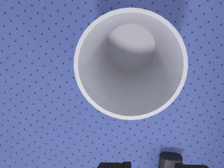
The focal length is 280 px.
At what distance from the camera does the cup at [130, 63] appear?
11 inches
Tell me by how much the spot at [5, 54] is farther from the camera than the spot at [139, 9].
4 inches
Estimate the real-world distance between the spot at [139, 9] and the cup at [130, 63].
4 inches
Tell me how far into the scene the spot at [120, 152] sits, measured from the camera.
12 inches
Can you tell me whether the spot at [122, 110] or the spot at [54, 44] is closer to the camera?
the spot at [122, 110]
